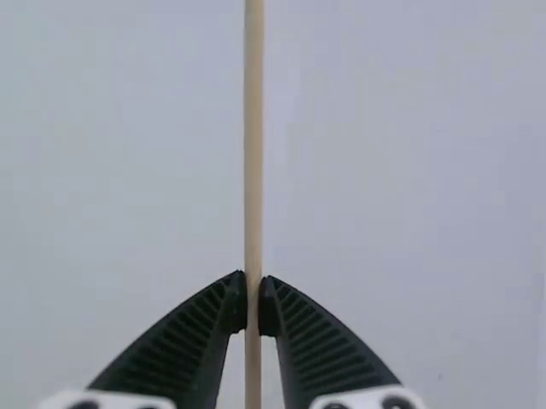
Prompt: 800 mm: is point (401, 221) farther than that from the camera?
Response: no

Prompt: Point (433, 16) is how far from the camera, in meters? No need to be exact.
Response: 0.33

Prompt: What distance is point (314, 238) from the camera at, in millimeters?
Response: 355

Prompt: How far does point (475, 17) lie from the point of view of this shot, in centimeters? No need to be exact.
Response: 33

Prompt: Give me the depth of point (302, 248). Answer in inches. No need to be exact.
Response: 14

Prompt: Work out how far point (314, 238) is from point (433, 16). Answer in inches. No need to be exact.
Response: 9

